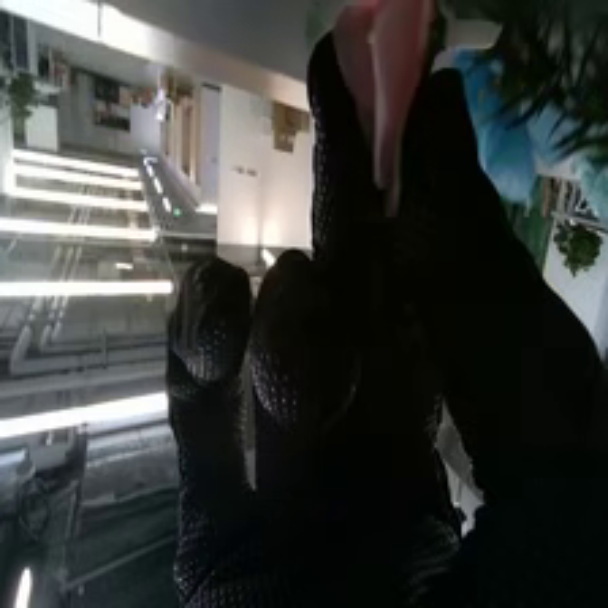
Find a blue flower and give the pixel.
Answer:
[500, 128]

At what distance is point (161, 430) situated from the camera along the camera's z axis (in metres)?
2.871
